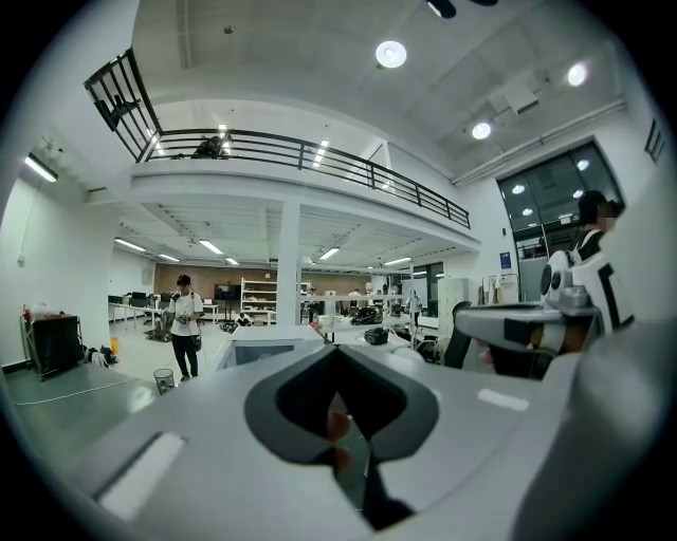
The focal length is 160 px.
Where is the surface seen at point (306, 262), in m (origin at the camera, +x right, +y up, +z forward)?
(-0.361, 0.104, 1.887)

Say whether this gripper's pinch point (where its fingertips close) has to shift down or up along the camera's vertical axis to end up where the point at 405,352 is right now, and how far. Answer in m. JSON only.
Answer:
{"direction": "down", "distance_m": 0.472}

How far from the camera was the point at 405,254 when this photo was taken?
5158mm

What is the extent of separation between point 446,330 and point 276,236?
5445mm

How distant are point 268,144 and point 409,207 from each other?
2434 mm

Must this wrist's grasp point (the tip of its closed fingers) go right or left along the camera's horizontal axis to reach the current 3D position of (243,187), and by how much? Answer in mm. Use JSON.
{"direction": "left", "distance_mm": 1080}

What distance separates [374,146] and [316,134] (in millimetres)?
1729

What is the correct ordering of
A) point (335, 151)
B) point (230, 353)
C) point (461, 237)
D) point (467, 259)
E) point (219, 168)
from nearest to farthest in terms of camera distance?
point (230, 353), point (219, 168), point (335, 151), point (461, 237), point (467, 259)

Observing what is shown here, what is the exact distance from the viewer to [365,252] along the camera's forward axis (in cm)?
487.4

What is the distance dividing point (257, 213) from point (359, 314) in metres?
2.313

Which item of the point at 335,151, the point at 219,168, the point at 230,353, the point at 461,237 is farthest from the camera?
the point at 461,237

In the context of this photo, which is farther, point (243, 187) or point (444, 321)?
point (444, 321)

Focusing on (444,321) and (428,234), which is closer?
(428,234)

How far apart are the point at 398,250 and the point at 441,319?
2575 mm

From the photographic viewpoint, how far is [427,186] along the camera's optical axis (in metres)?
3.499

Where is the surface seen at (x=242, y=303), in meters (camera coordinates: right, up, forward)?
(-3.377, -1.179, 5.223)

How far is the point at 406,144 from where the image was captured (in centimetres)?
305.1

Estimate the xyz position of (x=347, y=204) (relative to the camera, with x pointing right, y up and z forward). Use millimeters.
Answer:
(149, 899, 2040)

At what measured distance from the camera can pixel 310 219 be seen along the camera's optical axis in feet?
9.025

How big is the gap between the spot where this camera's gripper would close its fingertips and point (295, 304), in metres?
1.685

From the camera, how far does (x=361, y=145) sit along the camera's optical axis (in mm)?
3869

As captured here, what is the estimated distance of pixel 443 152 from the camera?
358.9 centimetres

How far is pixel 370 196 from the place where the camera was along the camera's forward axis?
210.9cm

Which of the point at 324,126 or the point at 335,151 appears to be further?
the point at 324,126

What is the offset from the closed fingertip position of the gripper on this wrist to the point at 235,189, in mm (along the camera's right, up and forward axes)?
(-1167, 994, 1427)

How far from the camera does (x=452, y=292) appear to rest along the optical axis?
13.648 feet

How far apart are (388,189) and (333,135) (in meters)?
2.862
